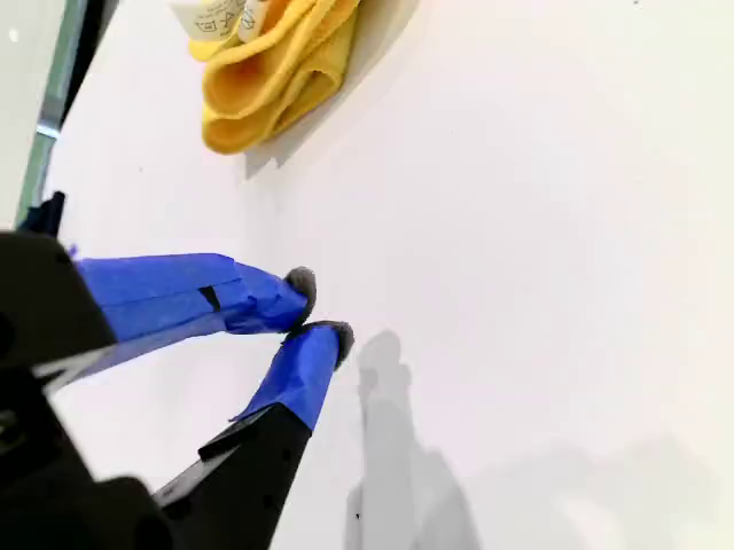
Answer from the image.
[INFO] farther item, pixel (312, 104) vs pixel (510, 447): pixel (312, 104)
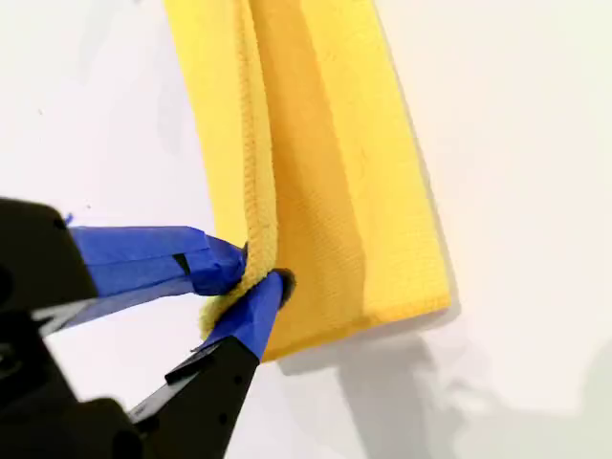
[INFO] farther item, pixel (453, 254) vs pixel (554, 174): pixel (453, 254)
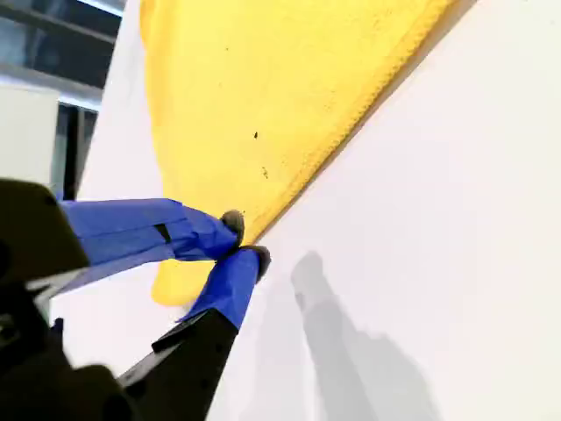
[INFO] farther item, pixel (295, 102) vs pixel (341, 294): pixel (295, 102)
